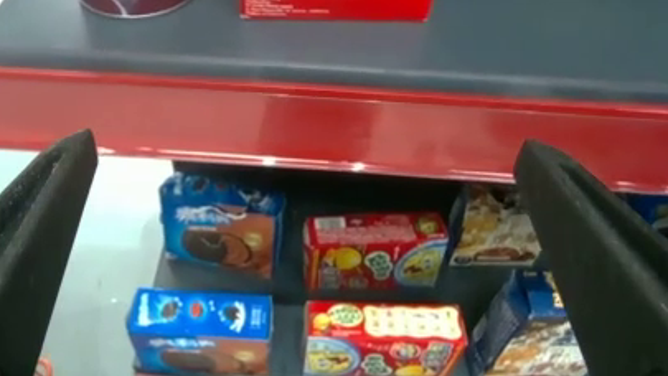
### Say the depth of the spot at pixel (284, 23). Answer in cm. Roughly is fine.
27 cm

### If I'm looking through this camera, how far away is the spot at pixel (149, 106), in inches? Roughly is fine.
10 in

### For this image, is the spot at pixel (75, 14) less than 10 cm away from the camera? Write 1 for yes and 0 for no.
0

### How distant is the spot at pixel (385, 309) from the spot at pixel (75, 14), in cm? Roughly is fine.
39 cm

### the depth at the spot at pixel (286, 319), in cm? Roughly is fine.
60 cm

